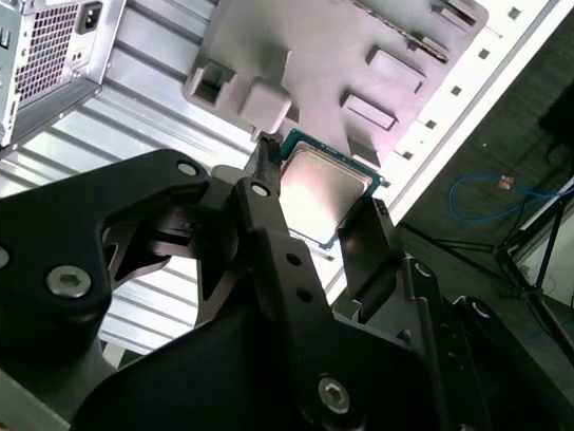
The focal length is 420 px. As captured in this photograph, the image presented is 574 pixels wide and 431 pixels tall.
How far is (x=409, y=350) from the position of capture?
88 millimetres

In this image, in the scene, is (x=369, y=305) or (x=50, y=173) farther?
(x=50, y=173)

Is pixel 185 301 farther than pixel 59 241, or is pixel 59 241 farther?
pixel 185 301

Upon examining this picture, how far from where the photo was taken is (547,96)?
1.235 metres

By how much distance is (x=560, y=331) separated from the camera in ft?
3.598

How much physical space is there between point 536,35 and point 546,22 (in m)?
0.012

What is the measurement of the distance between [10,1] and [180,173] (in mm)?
200

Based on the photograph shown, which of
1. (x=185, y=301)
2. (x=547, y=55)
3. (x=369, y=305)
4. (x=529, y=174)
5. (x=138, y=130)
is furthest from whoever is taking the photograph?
(x=529, y=174)

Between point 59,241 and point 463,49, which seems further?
point 463,49

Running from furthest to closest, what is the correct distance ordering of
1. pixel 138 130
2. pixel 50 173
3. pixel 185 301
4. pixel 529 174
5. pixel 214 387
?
pixel 529 174, pixel 185 301, pixel 50 173, pixel 138 130, pixel 214 387

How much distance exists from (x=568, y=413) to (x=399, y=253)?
55mm

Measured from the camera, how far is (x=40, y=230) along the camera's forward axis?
0.070 m

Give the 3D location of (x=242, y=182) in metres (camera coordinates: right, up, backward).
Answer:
(-0.012, 0.009, -0.111)

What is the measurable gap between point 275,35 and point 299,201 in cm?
28.2

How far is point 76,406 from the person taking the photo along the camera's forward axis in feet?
0.194

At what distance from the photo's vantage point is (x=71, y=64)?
1.178ft

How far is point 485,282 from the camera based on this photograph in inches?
63.29

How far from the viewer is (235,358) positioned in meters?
0.070

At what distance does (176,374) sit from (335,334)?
0.093ft

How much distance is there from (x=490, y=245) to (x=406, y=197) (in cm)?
103.4

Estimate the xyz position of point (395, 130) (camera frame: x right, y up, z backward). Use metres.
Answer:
(0.110, 0.086, -0.425)

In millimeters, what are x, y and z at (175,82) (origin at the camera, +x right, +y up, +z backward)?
(-111, 132, -415)

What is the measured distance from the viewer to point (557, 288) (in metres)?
1.467
